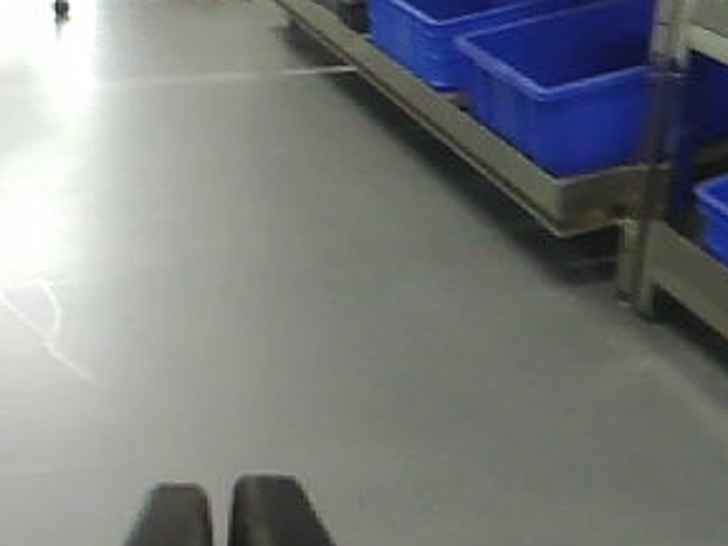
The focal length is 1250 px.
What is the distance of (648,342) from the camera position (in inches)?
84.95

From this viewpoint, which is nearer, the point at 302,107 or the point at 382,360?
the point at 382,360

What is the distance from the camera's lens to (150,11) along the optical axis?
4012mm

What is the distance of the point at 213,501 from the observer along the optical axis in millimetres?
109

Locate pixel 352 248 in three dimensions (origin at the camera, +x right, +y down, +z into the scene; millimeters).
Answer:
(-23, -47, 2456)

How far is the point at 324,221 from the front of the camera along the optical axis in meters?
2.566

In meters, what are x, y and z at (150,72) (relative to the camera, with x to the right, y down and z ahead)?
(-0.597, -0.565, 3.452)

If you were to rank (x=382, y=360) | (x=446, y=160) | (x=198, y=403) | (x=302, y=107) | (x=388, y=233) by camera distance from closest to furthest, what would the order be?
(x=198, y=403) < (x=382, y=360) < (x=388, y=233) < (x=446, y=160) < (x=302, y=107)

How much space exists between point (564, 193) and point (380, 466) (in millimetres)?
660

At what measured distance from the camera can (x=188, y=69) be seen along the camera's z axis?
3460 mm

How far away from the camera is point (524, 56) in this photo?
2485mm

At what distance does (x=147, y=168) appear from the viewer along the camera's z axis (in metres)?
2.799

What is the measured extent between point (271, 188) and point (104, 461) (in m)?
1.063

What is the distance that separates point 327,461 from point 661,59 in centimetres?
87.3

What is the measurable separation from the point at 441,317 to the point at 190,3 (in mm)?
2249

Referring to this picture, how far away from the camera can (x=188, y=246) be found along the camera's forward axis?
244.0 cm

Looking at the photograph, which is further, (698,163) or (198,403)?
(698,163)

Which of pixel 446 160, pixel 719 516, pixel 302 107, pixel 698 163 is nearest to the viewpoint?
pixel 719 516

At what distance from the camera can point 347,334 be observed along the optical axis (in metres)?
2.145

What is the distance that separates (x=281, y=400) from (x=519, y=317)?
0.506 m

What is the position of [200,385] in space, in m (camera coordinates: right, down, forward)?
(-0.259, 0.180, 1.973)

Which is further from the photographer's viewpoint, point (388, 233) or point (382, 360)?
point (388, 233)

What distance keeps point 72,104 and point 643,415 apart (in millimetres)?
1807
